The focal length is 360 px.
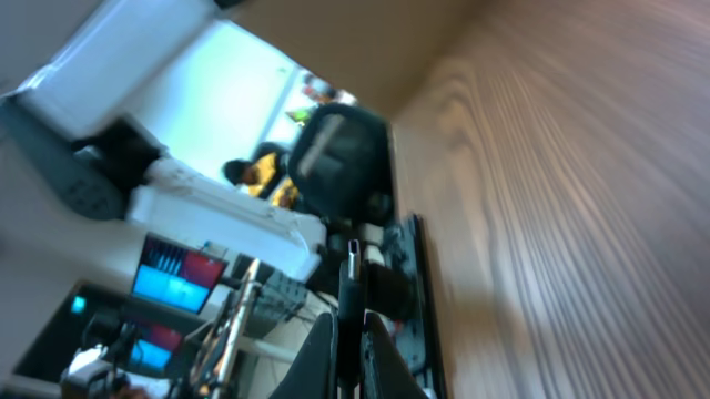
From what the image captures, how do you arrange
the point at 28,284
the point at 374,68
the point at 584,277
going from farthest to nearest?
the point at 28,284
the point at 374,68
the point at 584,277

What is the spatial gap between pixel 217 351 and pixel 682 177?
1514 mm

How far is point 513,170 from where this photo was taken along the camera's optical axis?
433mm

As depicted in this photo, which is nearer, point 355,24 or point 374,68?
point 355,24

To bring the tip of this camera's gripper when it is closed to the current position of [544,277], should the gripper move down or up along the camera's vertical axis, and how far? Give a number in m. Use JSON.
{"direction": "down", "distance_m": 0.039}

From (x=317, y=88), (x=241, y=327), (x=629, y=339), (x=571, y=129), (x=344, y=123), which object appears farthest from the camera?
(x=317, y=88)

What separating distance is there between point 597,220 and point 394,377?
0.32m

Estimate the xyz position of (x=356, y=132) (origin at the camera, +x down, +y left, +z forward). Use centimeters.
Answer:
(-30.0, -2.4, 163.7)

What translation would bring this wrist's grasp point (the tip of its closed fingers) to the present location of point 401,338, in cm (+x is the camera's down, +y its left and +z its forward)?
(13.7, -6.1, 34.6)

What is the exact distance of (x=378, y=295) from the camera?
0.44m

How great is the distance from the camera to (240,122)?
2.76m

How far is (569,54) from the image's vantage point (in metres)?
0.43

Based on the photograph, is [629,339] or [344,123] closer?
[629,339]

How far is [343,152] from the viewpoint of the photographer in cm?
166.3

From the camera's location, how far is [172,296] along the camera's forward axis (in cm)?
174.2

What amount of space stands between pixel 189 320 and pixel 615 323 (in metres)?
2.03

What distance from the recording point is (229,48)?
2628mm

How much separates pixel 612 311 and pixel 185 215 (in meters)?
0.38

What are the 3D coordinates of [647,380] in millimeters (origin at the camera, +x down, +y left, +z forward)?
(118, -192, 231)

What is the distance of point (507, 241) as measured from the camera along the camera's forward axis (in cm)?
39.1

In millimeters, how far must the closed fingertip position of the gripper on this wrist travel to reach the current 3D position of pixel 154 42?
273

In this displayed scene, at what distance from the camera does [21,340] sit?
2.87m

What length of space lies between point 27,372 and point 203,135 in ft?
7.34

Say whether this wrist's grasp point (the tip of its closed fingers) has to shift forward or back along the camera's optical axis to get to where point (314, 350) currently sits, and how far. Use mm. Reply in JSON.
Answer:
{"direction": "back", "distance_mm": 24}

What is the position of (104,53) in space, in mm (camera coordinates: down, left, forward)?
(-110, 187, 271)

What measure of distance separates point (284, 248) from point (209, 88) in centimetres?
264.0

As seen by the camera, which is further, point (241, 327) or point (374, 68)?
point (241, 327)
